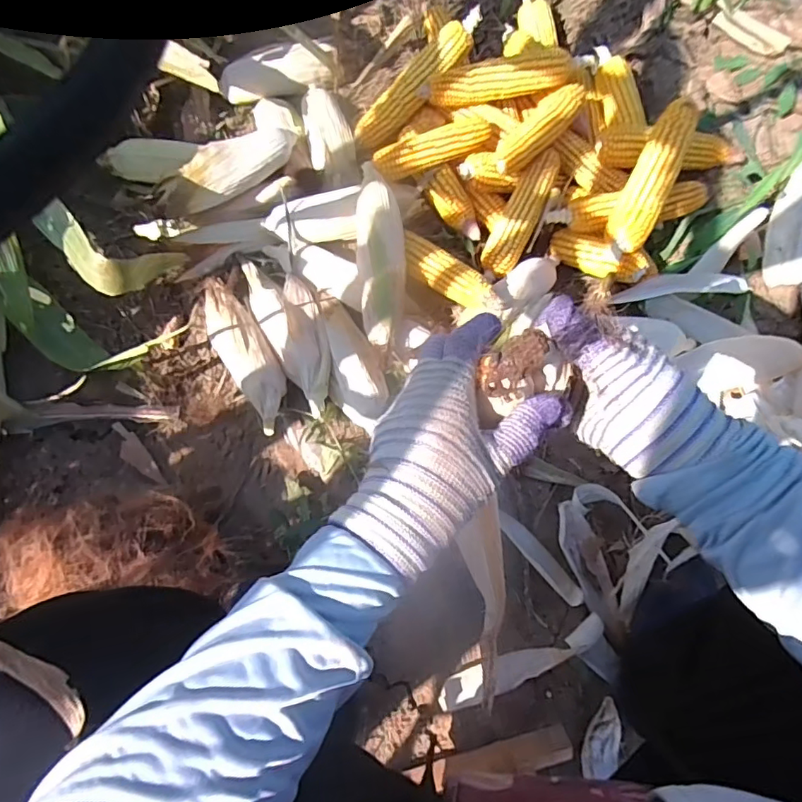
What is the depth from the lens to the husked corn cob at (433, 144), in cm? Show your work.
Edge pixels: (376, 168), (491, 127)
True span parallel to the image plane ≈ 17.0 cm
Apparent span = sqrt((491 - 376)^2 + (168 - 127)^2) = 122 px
Focal length ≈ 530 px
Depth = focal length * true span / apparent span = 530 * 17.0 / 122 = 73.9 cm
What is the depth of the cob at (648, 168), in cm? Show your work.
Edge pixels: (691, 100), (617, 250)
True span parallel to the image plane ≈ 20.9 cm
Apparent span = sqrt((691 - 617)^2 + (250 - 100)^2) = 167 px
Depth = focal length * true span / apparent span = 530 * 20.9 / 167 = 66.3 cm
